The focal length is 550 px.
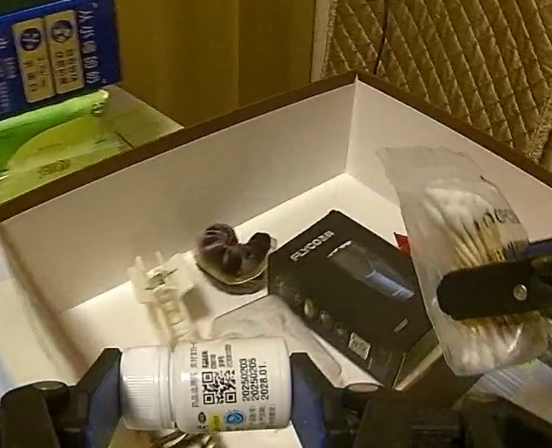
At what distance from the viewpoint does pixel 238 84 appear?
893mm

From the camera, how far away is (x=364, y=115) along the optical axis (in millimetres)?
484

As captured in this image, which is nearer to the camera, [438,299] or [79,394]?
[79,394]

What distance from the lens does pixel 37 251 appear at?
1.105 feet

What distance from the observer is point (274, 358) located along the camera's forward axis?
0.139 metres

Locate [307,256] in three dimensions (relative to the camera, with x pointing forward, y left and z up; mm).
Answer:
(383, -22, -22)

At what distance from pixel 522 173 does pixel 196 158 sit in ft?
0.797

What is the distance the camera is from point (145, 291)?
35.0 cm

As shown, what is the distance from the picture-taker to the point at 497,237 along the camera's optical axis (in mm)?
200

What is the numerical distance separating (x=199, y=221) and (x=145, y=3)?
1.318ft

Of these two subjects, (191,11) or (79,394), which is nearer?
(79,394)

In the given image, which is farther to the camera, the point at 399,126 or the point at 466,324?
the point at 399,126

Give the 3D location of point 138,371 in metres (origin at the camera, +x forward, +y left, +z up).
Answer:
(0.134, 0.035, -0.038)

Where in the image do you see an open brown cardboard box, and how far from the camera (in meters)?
[101,185], 0.346 meters

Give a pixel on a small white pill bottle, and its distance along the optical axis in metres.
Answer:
(204,385), 0.134 metres

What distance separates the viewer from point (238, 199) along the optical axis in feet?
1.470

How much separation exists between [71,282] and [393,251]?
0.232 metres

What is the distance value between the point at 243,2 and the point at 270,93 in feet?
0.641

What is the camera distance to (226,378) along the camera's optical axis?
13.5cm
